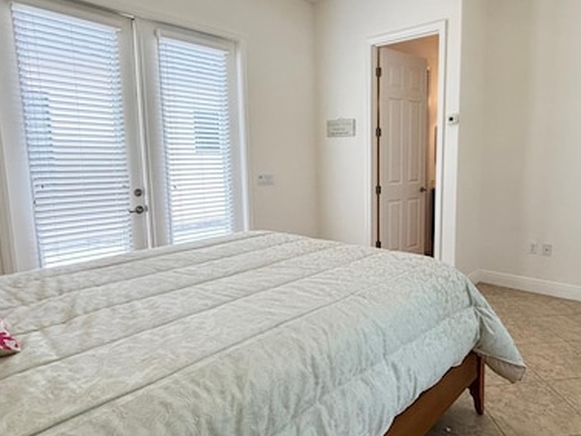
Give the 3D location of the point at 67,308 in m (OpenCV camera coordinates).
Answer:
(-0.69, 0.29, 1.46)

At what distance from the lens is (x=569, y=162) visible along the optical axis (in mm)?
3176

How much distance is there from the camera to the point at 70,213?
3047mm

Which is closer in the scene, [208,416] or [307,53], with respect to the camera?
[208,416]

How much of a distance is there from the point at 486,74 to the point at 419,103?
95 centimetres

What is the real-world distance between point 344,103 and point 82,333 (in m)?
3.45

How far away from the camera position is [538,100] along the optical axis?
332cm

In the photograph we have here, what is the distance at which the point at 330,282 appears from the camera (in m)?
1.56

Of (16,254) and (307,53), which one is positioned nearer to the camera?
(16,254)

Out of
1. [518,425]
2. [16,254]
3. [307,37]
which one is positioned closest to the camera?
[518,425]

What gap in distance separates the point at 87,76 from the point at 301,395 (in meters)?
2.80

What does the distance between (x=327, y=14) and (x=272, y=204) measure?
6.51 ft

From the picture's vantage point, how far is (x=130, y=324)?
1287 millimetres

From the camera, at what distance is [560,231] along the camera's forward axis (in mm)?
3271

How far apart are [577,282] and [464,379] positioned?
7.39ft

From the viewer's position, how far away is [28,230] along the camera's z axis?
2889mm

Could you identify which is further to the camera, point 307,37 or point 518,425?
point 307,37

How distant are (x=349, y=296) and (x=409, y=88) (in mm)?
3536

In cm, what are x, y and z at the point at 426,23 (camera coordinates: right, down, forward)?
(116, -165, 344)

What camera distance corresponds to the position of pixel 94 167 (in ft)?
10.3

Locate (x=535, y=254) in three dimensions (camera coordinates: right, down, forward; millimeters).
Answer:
(2204, 332, 3443)

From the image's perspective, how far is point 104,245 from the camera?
126 inches

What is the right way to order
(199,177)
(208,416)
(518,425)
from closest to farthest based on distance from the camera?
1. (208,416)
2. (518,425)
3. (199,177)
